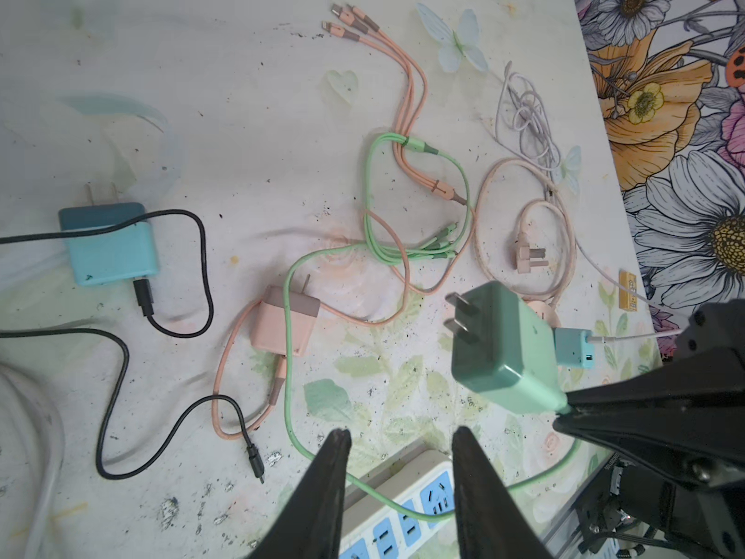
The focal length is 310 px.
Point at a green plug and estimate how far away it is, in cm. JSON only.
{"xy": [504, 342], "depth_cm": 12.0}
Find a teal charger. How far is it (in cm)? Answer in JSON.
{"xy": [112, 257], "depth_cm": 19.6}
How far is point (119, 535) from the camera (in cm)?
20.2
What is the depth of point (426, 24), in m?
0.385
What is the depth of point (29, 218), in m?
0.197
